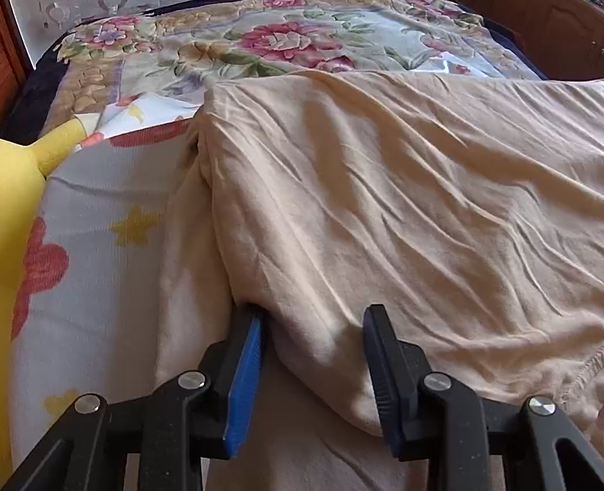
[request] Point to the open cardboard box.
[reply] I can't answer that: there isn't an open cardboard box in the photo.
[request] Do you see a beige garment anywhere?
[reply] Yes.
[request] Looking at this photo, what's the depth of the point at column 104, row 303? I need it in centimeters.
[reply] 13.0 centimetres.
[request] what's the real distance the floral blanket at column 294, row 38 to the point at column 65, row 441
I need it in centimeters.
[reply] 92.3 centimetres.
